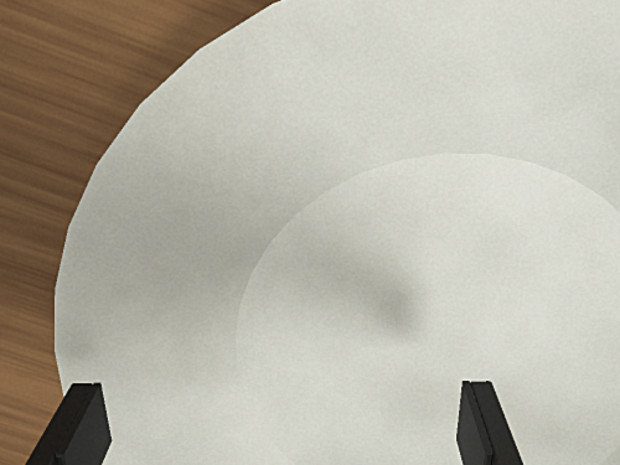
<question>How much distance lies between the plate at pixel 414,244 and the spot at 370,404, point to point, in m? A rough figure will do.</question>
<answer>0.05 meters</answer>
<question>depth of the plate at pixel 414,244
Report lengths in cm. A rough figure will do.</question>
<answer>16 centimeters</answer>
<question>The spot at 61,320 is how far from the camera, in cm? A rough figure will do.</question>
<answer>16 centimeters</answer>
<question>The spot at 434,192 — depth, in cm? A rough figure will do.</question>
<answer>15 centimeters</answer>
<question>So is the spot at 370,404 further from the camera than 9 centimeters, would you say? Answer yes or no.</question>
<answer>yes</answer>
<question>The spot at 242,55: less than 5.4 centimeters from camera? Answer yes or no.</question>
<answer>no</answer>
